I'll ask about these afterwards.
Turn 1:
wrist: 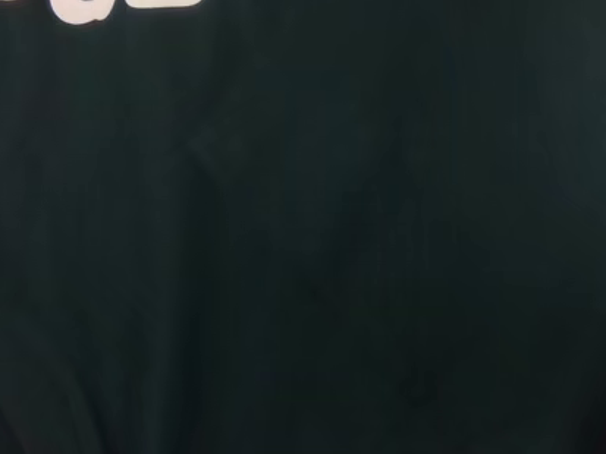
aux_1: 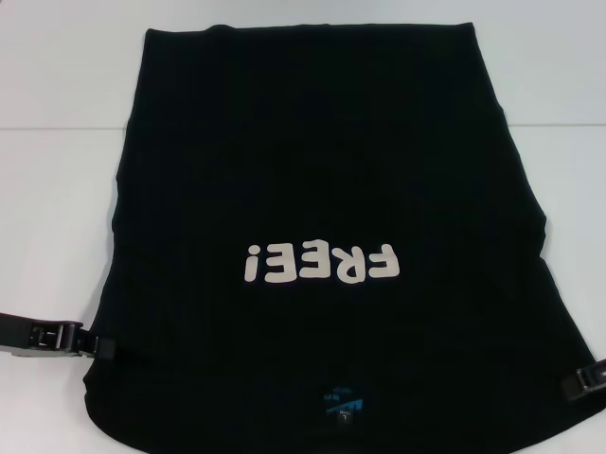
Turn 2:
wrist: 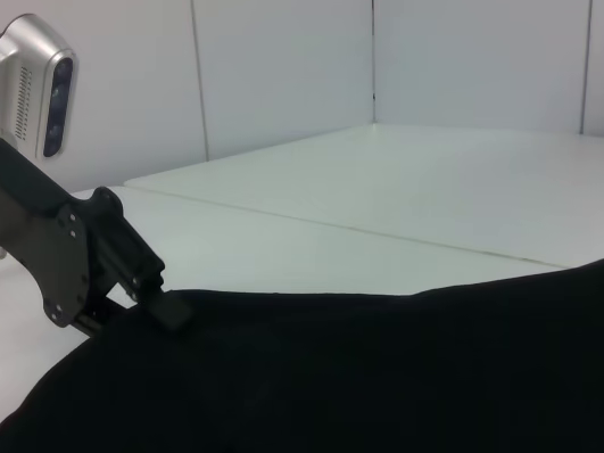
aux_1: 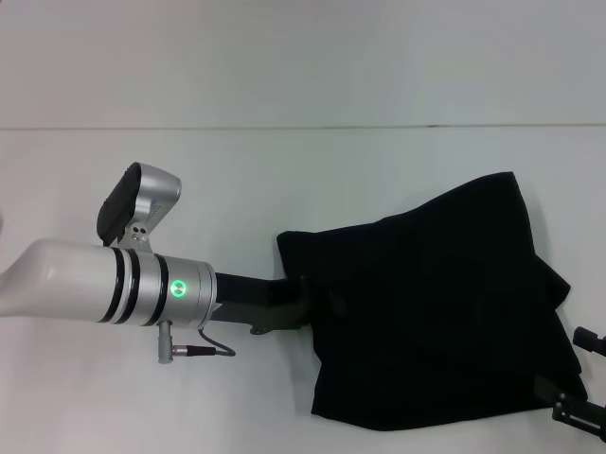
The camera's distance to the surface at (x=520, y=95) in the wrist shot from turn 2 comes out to 116.8 centimeters.
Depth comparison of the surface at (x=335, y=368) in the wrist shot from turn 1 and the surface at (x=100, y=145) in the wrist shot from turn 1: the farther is the surface at (x=100, y=145) in the wrist shot from turn 1.
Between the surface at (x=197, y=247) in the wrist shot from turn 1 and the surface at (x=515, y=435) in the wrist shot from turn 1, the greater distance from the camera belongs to the surface at (x=197, y=247) in the wrist shot from turn 1.
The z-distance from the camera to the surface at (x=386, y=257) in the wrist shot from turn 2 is 59.6 centimeters.
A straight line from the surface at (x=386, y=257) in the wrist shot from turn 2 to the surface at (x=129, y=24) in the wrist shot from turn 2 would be 62.0 centimeters long.
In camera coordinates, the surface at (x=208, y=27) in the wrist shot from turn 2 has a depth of 110.3 centimeters.
